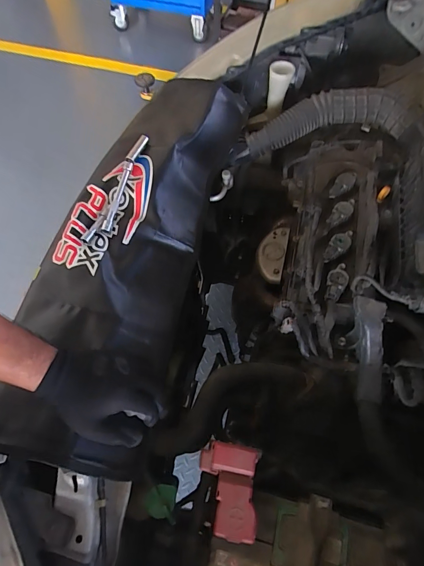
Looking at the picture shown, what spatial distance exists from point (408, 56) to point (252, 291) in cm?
90.6

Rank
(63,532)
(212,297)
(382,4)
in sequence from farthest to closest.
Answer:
1. (212,297)
2. (382,4)
3. (63,532)

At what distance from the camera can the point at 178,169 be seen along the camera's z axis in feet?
2.18

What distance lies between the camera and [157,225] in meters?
0.61

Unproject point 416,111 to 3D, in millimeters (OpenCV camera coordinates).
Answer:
(470, -394, 775)

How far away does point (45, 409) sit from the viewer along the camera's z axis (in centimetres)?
43.5

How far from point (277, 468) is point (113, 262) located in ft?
1.41

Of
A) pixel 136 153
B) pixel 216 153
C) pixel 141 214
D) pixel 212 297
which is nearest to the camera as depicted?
pixel 141 214

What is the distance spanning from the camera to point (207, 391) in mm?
550

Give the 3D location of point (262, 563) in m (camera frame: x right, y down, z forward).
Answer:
(0.060, 0.332, 0.399)

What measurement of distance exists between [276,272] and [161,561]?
56.5 cm

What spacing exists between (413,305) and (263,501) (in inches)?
13.99

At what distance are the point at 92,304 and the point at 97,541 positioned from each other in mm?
301

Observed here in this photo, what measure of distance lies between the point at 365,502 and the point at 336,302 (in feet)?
0.98

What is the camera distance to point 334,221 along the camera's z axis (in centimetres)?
67.8

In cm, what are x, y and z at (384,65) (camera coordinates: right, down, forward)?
(53.7, -67.6, 104.7)

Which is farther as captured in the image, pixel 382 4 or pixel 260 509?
pixel 382 4

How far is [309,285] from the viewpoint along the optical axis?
0.58 m

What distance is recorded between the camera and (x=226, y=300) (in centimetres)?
142.3

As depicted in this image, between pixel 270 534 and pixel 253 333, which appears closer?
pixel 270 534

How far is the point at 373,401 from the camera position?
1.704 feet

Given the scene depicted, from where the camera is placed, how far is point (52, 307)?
0.51 metres

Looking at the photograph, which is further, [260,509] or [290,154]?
[290,154]
